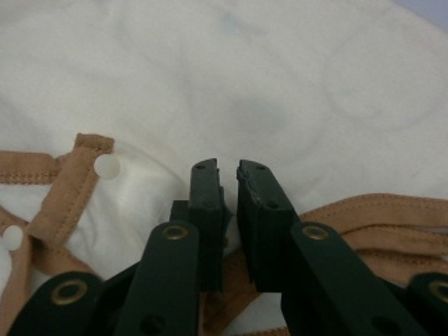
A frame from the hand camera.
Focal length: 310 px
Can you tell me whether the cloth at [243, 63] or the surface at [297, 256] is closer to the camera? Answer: The surface at [297, 256] sits closer.
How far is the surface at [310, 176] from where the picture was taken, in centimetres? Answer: Maybe 12.6 centimetres.
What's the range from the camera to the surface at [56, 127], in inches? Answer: Its depth is about 5.0 inches.
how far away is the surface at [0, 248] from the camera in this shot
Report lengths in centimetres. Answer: Estimated at 10.5 centimetres.
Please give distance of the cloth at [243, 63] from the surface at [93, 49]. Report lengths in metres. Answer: Just about 0.074 metres.
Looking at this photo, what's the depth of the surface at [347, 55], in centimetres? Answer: That's 14.9 centimetres.
